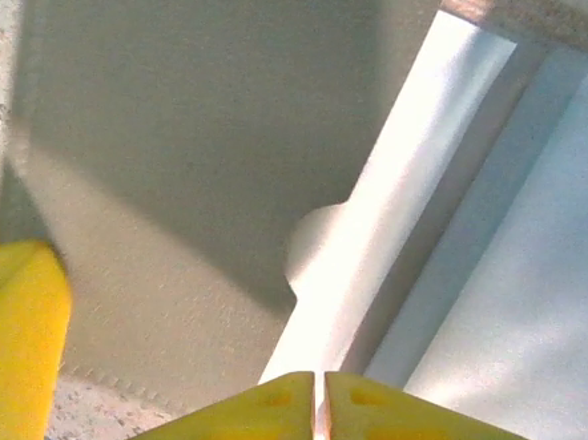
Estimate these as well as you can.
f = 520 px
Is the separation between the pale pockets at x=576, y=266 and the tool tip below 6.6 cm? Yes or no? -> yes
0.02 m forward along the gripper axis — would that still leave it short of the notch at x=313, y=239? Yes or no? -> yes
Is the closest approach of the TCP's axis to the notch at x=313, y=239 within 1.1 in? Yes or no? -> yes
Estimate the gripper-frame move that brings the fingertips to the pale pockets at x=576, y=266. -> 4.5 cm right, then 2.3 cm up, then 0.8 cm forward
